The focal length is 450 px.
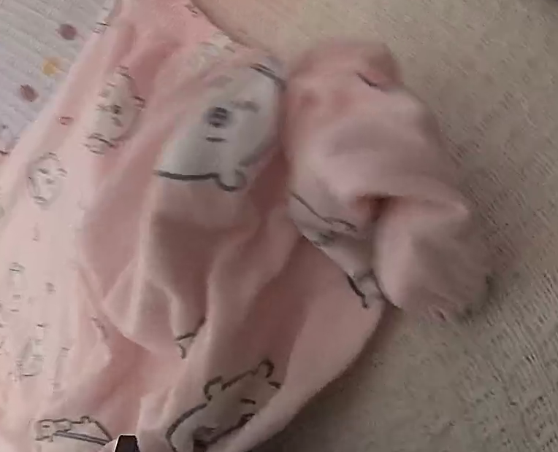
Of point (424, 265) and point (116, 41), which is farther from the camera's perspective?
point (116, 41)

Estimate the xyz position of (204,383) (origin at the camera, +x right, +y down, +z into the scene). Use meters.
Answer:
(-0.017, 0.036, 0.098)

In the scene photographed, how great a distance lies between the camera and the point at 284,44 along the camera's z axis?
0.163m

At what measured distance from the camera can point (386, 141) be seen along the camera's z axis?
94mm

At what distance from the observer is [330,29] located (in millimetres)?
145

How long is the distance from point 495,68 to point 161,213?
8.9 centimetres

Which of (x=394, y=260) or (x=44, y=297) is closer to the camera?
(x=394, y=260)

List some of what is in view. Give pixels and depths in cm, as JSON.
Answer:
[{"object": "crumpled sleeve", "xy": [387, 176], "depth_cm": 9.1}]

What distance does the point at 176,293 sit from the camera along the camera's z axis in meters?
0.101

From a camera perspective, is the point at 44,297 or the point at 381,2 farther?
the point at 44,297

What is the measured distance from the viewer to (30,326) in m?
0.284

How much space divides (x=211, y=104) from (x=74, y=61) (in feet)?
0.801

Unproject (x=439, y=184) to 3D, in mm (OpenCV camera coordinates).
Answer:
(34, -10, 90)

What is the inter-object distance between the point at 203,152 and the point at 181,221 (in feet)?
0.055

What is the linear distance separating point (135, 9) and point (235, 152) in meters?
0.211

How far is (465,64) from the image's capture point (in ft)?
0.338

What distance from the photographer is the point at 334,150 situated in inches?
3.80

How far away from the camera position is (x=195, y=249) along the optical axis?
10.2 centimetres
